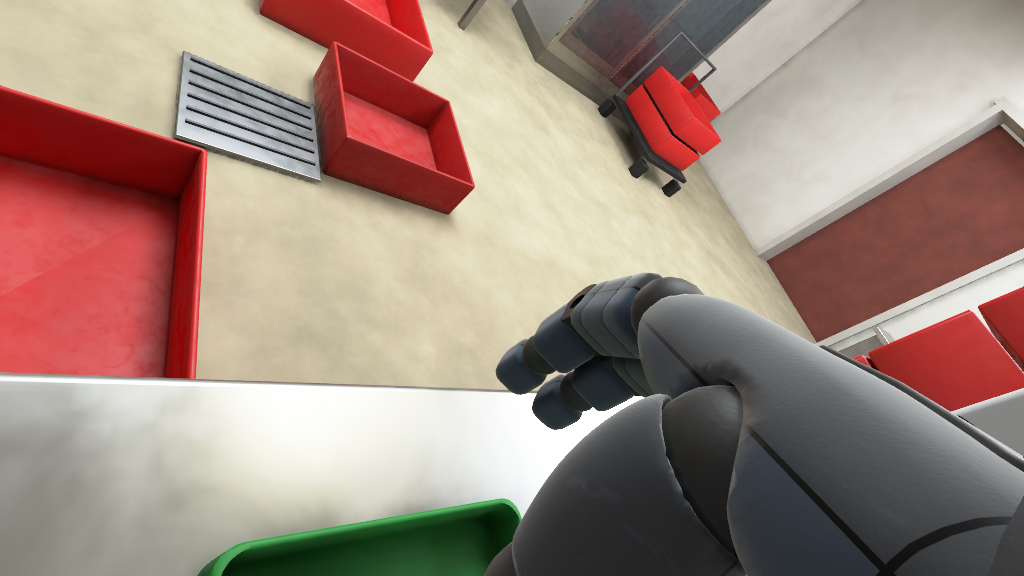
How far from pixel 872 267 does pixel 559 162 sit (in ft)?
12.496

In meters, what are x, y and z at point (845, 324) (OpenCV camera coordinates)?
(3.370, 0.369, 4.972)

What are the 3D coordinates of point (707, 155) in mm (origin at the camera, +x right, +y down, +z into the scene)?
(2435, -1650, 6130)

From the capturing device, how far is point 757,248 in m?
5.505

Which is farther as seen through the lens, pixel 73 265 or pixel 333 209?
pixel 333 209

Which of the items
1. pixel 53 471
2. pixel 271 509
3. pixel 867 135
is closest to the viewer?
pixel 53 471

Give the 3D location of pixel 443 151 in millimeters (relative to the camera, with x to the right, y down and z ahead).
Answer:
(-286, -569, 2052)

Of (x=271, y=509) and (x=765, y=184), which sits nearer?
(x=271, y=509)

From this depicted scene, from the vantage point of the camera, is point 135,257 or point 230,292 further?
point 230,292

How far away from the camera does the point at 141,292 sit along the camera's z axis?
105.4cm

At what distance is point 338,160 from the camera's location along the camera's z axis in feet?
5.202

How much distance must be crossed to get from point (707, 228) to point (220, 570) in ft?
16.141

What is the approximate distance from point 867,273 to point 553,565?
5.998 m

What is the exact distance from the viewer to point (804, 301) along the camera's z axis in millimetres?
5275

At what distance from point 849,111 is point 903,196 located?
1.022 meters

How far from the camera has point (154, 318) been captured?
1.043 m

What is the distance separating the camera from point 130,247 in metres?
1.087

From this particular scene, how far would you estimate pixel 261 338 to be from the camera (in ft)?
3.888

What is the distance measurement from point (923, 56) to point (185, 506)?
6.471 metres

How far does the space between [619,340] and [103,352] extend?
1.165 metres

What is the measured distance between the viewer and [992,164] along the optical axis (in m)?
4.373

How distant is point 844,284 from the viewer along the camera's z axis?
198.26 inches

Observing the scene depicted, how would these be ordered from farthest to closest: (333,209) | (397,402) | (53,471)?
(333,209) > (397,402) > (53,471)
